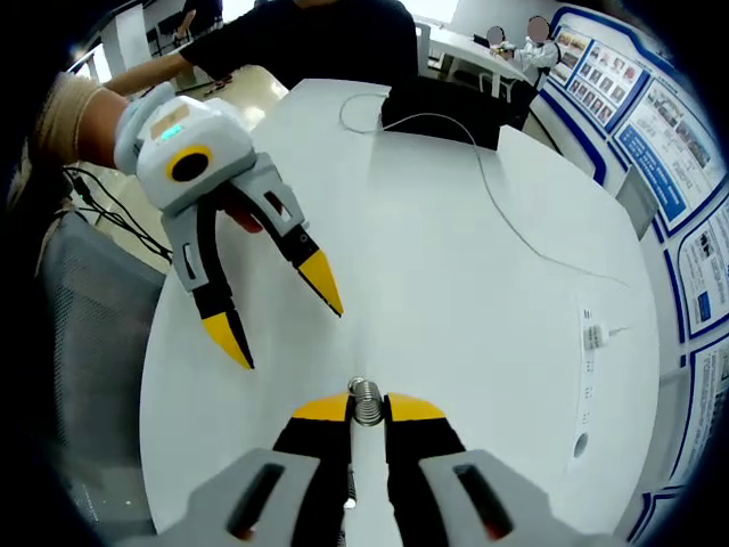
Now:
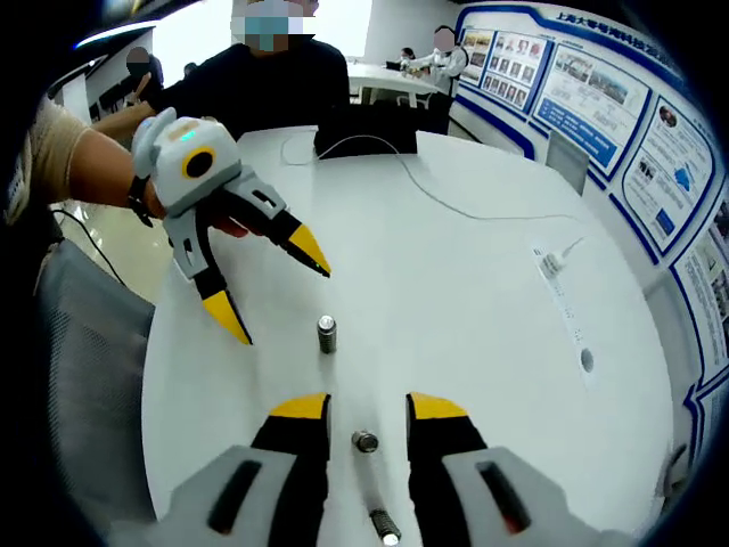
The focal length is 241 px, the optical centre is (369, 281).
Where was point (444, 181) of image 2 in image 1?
[518, 196]
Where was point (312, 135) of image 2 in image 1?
[380, 100]
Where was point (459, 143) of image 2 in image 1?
[544, 151]
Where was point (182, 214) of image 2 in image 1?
[181, 213]
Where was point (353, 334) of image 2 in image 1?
[368, 372]
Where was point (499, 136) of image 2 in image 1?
[574, 143]
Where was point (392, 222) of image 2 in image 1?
[449, 238]
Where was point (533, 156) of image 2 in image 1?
[603, 179]
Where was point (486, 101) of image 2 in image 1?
[570, 105]
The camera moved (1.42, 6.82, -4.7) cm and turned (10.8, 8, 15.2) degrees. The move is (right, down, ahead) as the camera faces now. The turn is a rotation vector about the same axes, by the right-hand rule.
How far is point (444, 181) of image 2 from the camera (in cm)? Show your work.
Match in image 1: (518, 196)
Lens distortion: too large to triangulate
Depth by eye ~ 43.5 cm
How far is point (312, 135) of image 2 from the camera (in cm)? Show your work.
Match in image 1: (380, 100)
Lens distortion: too large to triangulate
Depth by eye ~ 50.9 cm
